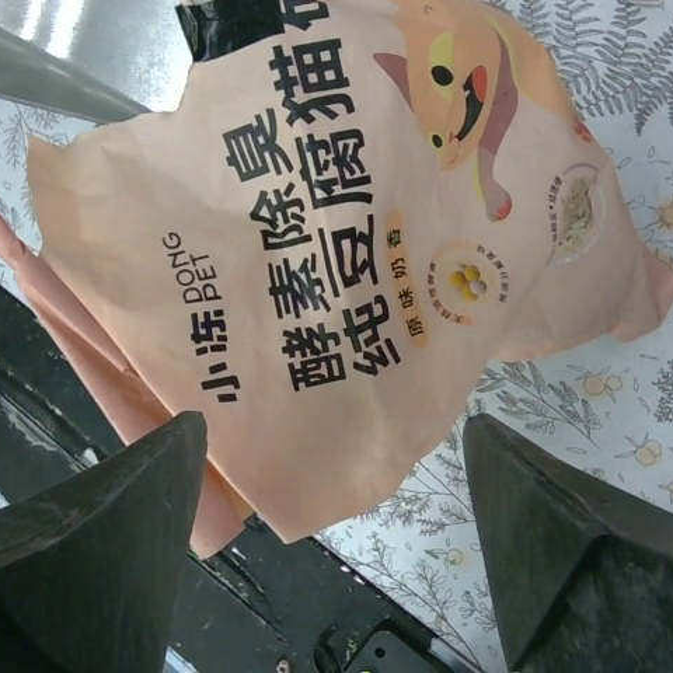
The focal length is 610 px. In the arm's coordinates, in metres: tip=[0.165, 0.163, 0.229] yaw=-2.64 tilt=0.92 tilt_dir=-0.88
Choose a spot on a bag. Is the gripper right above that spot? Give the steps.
Bag: pixel (345, 232)
Where the gripper would land: (390, 396)
Error right in the picture ≈ -0.013 m
Error up in the picture ≈ 0.061 m
Picture right, in the arm's axes = (cos(yaw), sin(yaw)) = (cos(-2.64), sin(-2.64)) = (-0.877, -0.481)
Picture up, in the arm's axes = (-sin(yaw), cos(yaw)) = (0.481, -0.877)
Move = error right * picture right + error up * picture up = -0.013 * (-0.877, -0.481) + 0.061 * (0.481, -0.877) = (0.041, -0.047) m
Goal = tip + move = (0.165, 0.163) + (0.041, -0.047) = (0.206, 0.116) m
Length of the move = sqrt(0.041^2 + (-0.047)^2) = 0.062 m
Lined up (within 0.02 m)? 0.062 >= 0.02, so no
